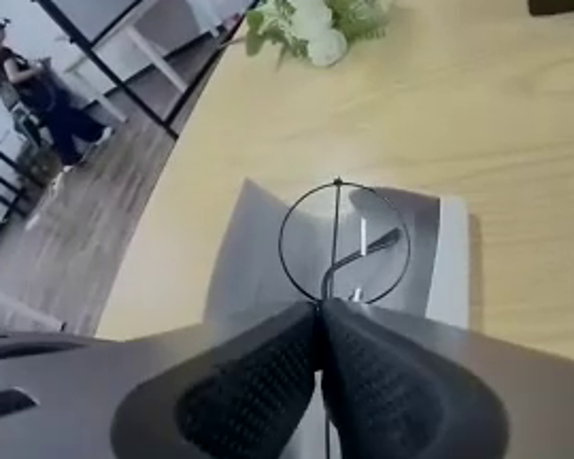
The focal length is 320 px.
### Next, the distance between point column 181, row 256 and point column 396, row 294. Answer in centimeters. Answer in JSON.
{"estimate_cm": 18.6}

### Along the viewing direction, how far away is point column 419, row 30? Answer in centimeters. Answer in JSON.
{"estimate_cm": 23.6}

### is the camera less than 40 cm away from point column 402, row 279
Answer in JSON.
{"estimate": true}

